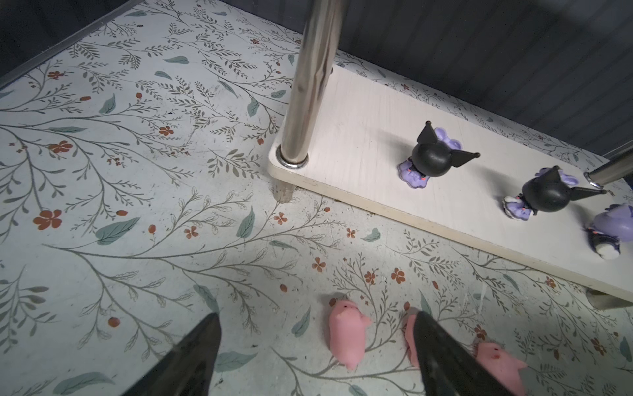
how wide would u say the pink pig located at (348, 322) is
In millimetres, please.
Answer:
around 30 millimetres
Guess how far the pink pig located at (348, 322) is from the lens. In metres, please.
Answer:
around 0.19 metres
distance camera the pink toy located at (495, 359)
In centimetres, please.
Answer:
around 21 centimetres
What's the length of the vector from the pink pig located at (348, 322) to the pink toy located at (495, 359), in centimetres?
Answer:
around 15 centimetres
